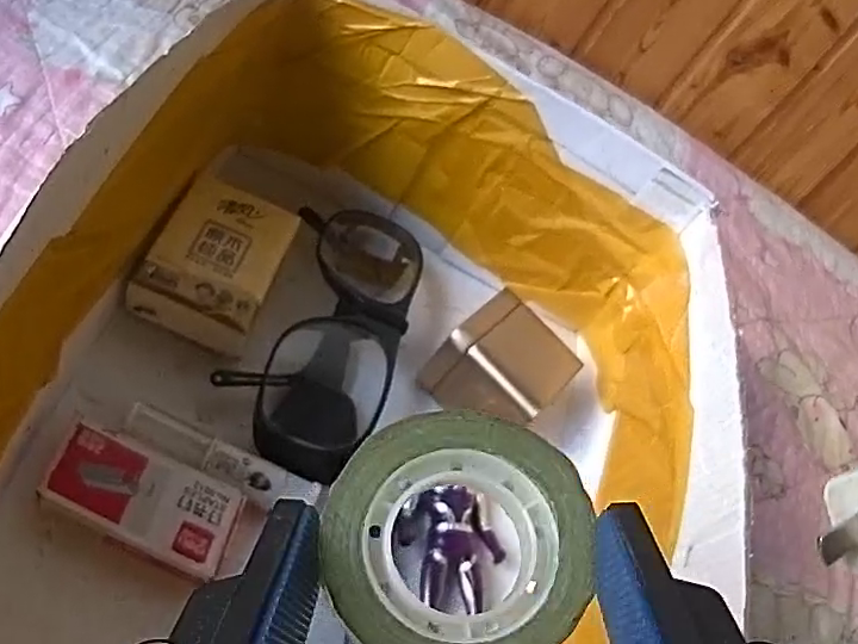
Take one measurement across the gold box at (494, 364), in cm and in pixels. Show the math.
Real size ≈ 5.1 cm
Opposite edges: (455, 329), (545, 409)
Apparent size = √((545 - 455)² + (409 - 329)²) = 120 px
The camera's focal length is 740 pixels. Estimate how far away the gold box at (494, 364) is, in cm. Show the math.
Depth = focal length · real size / apparent size = 740 · 5.1 / 120 = 31.4 cm
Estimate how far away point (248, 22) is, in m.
0.272
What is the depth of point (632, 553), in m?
0.102
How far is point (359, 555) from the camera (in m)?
0.115
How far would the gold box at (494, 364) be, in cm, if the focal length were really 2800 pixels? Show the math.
Depth = focal length · real size / apparent size = 2800 · 5.1 / 120 = 119.0 cm
